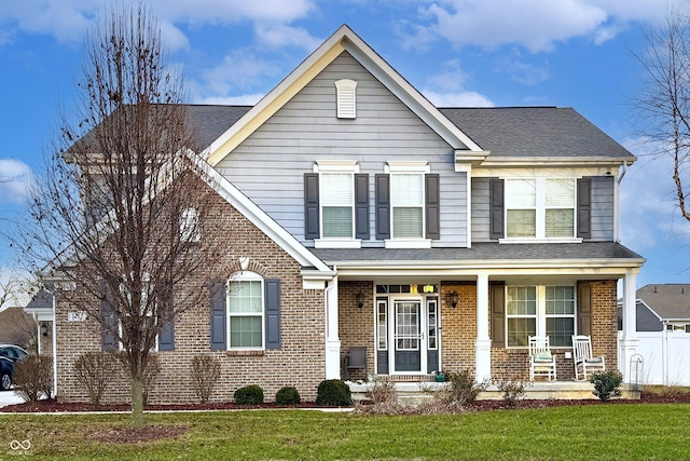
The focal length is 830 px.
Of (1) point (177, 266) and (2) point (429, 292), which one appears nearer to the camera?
(1) point (177, 266)

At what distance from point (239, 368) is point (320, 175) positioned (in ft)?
17.6

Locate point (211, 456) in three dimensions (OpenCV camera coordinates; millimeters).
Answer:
(-1904, 3222, 11828)

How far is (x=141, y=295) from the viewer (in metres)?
13.6

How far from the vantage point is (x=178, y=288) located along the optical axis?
46.7ft

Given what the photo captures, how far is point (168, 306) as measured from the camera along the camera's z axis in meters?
13.8

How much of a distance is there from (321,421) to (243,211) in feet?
18.4

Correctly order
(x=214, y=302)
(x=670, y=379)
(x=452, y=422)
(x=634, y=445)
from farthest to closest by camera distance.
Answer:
(x=670, y=379) > (x=214, y=302) > (x=452, y=422) > (x=634, y=445)

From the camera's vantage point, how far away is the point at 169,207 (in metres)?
13.6

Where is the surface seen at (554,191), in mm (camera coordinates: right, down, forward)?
(5570, -1031, 21969)

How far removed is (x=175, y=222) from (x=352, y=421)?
486cm

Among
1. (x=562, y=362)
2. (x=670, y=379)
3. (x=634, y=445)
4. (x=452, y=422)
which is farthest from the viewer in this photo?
(x=670, y=379)

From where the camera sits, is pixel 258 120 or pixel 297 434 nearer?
pixel 297 434

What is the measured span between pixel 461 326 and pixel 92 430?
34.9 feet

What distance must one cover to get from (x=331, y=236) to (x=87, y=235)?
28.0 ft

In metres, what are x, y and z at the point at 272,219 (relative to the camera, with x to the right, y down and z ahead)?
(-1.65, -0.24, 18.72)

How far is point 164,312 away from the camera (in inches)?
541

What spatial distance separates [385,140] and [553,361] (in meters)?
7.07

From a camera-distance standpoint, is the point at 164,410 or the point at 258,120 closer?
the point at 164,410

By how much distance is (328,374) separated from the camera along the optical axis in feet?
61.6

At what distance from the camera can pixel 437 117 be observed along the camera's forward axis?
2086 cm

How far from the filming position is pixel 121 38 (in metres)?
13.6

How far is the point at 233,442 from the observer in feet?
42.3
